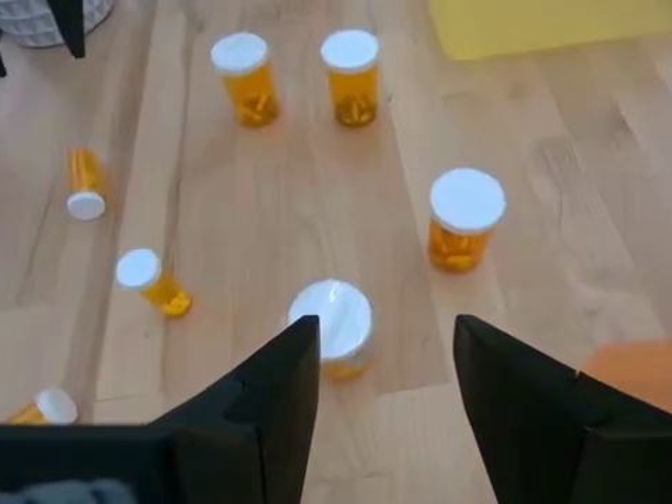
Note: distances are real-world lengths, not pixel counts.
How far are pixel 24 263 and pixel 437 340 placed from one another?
327 mm

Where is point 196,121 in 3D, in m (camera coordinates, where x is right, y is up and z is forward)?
(-0.129, 0.121, 0.421)

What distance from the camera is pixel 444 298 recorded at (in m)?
0.310

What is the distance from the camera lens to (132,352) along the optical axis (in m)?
0.317

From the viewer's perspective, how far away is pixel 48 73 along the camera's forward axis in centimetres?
48.2

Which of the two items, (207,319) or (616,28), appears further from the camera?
(616,28)

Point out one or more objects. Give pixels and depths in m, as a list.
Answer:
- upright white-capped bottle [332,325]: 0.241 m

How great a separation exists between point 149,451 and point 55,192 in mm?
434

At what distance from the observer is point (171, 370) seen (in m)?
0.307

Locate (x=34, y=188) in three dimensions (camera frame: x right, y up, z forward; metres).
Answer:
(-0.267, 0.056, 0.402)

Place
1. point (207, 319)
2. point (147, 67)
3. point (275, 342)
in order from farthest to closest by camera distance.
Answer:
point (147, 67) > point (207, 319) > point (275, 342)

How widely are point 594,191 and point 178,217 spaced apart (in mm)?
324

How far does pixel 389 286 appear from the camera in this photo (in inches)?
12.58

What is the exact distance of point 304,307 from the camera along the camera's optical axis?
0.248m

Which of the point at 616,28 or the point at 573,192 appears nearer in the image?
the point at 573,192

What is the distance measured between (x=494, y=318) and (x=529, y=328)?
0.023m

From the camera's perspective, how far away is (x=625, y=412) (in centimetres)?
6.0

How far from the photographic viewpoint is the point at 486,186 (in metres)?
0.272
